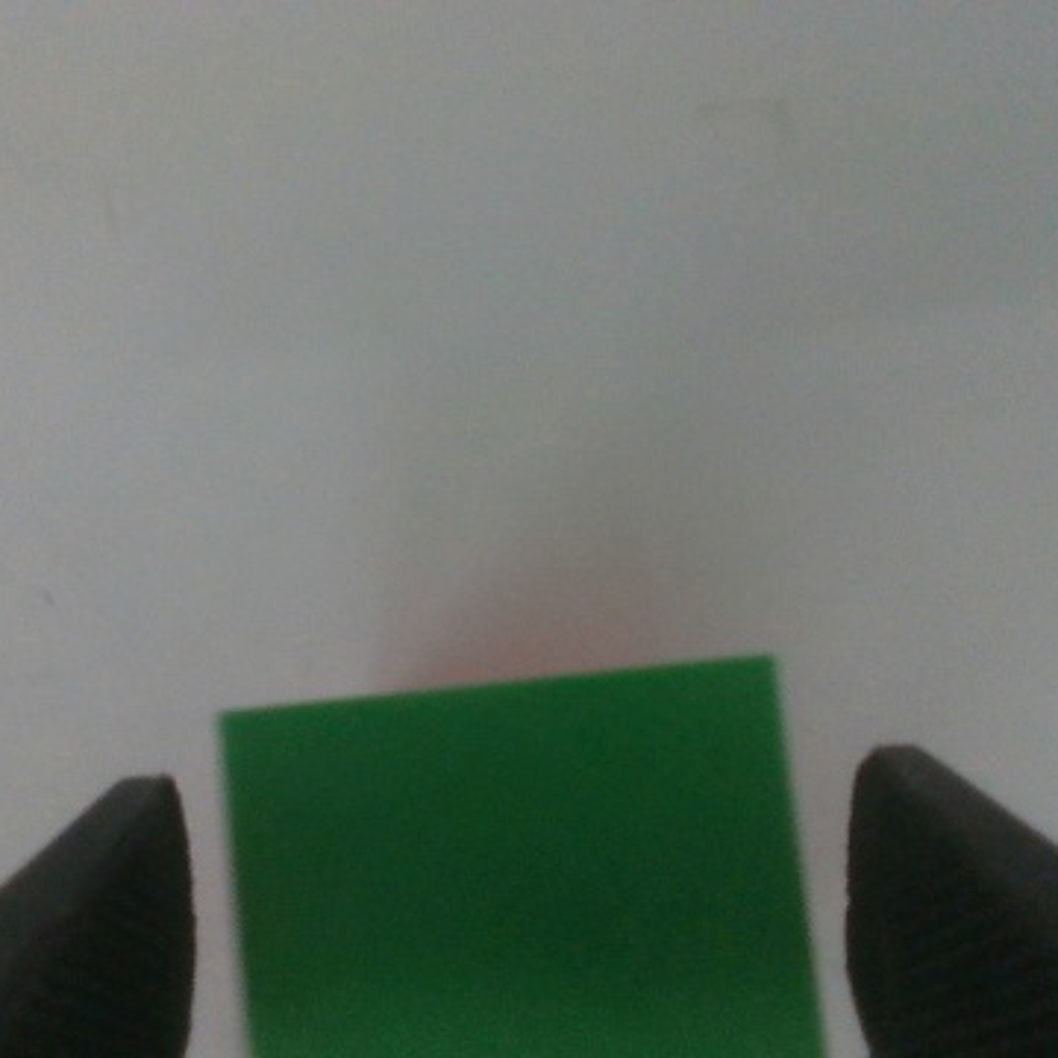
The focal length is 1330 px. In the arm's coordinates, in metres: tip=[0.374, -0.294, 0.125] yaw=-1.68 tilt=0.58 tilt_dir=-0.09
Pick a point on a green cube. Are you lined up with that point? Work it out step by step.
Green cube: at (518, 862)
Going straight down, the gripper lands at: (543, 852)
Offset right in the picture ≈ -0.002 m
Offset up in the picture ≈ -0.001 m
Picture right, in the arm's axes = (cos(yaw), sin(yaw)) = (cos(-1.68), sin(-1.68)) = (-0.109, -0.994)
Picture up, in the arm's axes = (-sin(yaw), cos(yaw)) = (0.994, -0.109)
Move = offset right * picture right + offset up * picture up = -0.002 * (-0.109, -0.994) + (-0.001) * (0.994, -0.109) = (-0.001, 0.002) m
Target = tip + move = (0.374, -0.294) + (-0.001, 0.002) = (0.373, -0.292) m
Length of the move = sqrt((-0.001)^2 + 0.002^2) = 0.002 m
Lined up (within 0.02 m)? 0.002 < 0.02, so yes
